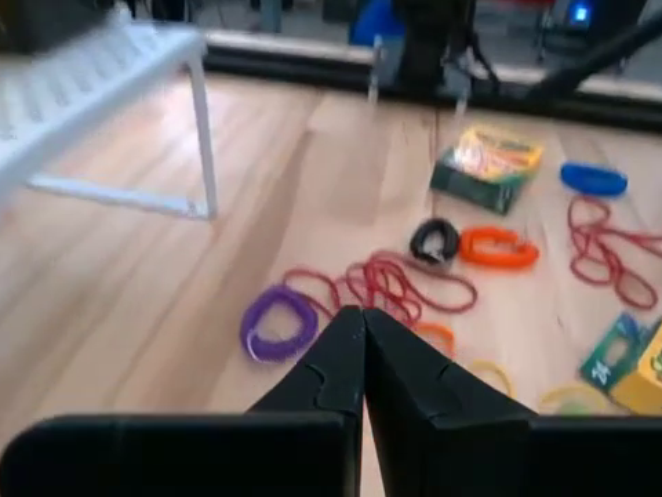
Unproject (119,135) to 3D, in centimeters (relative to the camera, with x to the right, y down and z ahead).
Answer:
(-21.5, -11.4, 44.9)

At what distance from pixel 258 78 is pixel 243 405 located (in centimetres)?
46.9

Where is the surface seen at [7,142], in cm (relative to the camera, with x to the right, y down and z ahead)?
(-11.9, -3.9, 16.0)

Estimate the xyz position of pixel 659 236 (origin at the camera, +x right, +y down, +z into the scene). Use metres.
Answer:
(0.273, -0.010, 0.372)

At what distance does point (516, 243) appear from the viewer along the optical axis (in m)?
0.350

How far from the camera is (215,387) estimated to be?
0.242m

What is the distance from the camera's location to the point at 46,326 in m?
0.265

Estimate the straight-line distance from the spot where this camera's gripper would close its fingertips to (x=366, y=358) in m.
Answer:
0.024

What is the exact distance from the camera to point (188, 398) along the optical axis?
0.236m

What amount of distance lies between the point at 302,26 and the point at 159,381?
3.129 metres

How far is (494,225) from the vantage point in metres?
0.373

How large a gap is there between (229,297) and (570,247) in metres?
0.266

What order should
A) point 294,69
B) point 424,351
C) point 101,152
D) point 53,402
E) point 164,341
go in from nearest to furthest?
1. point 424,351
2. point 53,402
3. point 164,341
4. point 101,152
5. point 294,69

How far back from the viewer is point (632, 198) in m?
0.421

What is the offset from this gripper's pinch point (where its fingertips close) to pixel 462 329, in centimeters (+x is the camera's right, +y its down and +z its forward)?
(7.6, 3.2, 17.6)

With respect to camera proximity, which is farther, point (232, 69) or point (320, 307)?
point (232, 69)

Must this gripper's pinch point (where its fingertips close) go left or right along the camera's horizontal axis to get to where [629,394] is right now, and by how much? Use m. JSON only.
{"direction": "right", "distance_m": 0.155}

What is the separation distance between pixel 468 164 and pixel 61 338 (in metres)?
0.334

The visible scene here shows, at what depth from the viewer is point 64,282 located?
0.294 meters

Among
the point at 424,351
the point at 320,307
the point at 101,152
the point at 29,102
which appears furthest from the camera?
the point at 101,152

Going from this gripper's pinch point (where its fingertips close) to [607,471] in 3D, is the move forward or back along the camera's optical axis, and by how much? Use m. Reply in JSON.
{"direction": "back", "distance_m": 0.074}

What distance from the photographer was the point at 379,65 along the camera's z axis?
572 millimetres

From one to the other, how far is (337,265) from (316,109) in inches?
10.51

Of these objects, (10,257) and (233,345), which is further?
(10,257)

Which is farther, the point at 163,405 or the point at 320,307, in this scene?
the point at 320,307

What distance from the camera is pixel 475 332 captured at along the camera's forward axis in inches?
11.20
